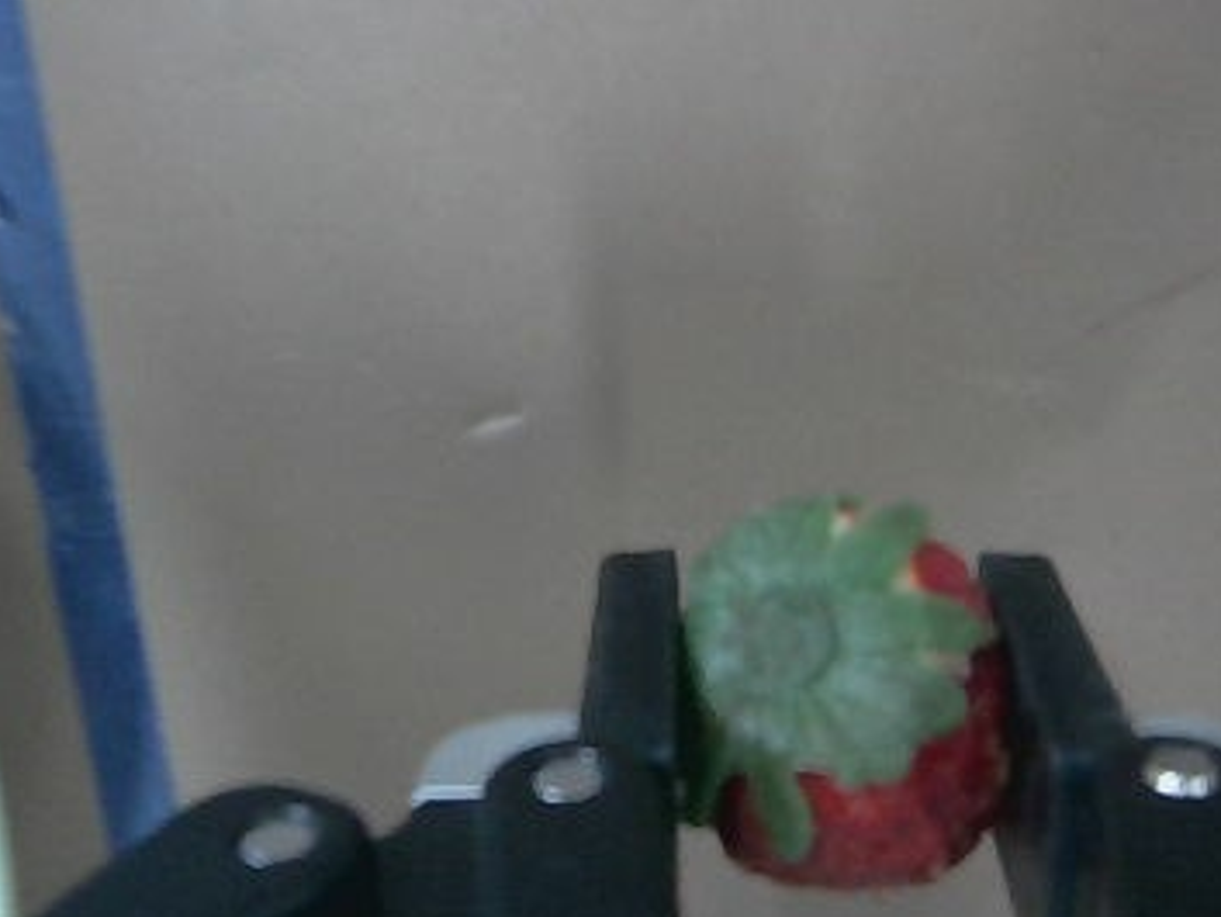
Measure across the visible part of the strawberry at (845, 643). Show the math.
True size ≈ 3.4 cm
Edge pixels: (842, 499), (851, 889)
Apparent size = √((851 − 842)² + (889 − 499)²) = 390 px
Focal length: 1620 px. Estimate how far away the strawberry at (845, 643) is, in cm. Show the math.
Depth = focal length × true size ÷ apparent size = 1620 × 3.4 ÷ 390 = 14.1 cm
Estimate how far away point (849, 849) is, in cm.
13.4
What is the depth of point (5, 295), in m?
0.183
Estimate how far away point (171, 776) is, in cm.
20.1
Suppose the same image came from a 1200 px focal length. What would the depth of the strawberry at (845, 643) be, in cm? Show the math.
Depth = focal length × true size ÷ apparent size = 1200 × 3.4 ÷ 390 = 10.5 cm
